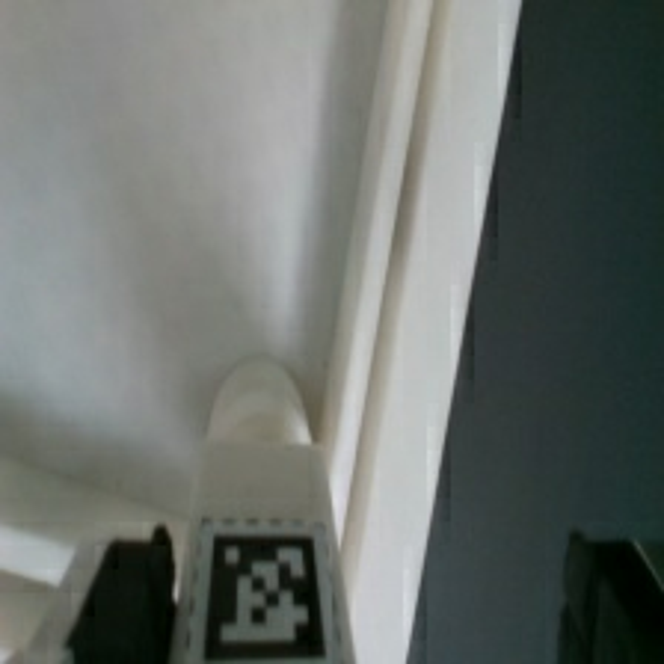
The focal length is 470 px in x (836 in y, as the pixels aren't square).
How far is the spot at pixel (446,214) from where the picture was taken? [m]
~0.135 metres
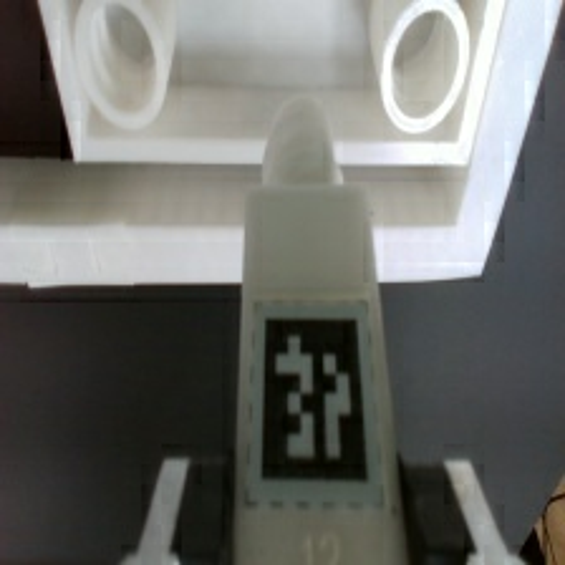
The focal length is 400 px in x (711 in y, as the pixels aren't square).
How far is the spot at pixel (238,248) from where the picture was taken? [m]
~0.190 metres
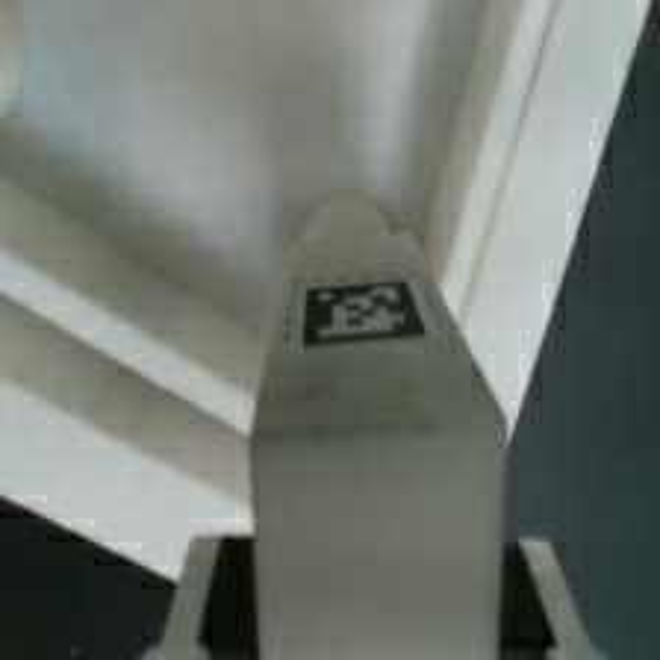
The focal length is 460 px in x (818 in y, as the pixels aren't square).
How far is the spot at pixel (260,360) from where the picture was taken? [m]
~0.136 metres
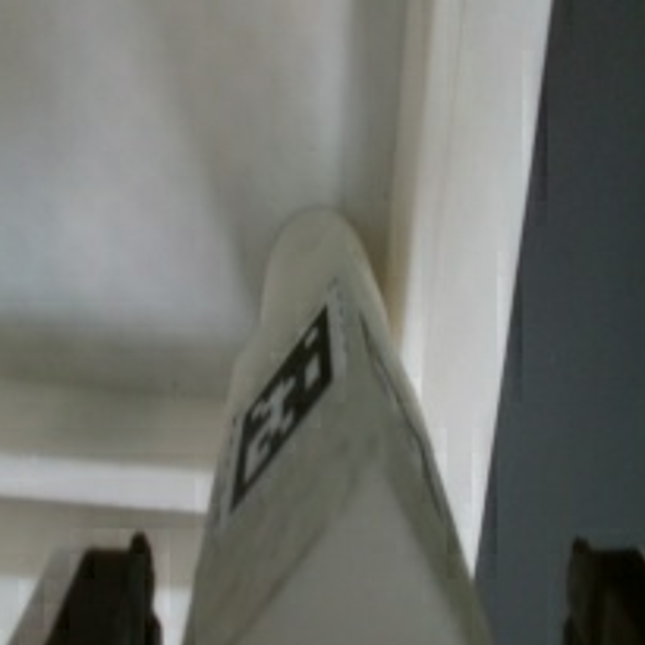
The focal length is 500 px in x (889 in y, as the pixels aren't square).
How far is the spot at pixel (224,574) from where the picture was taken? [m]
~0.068 metres
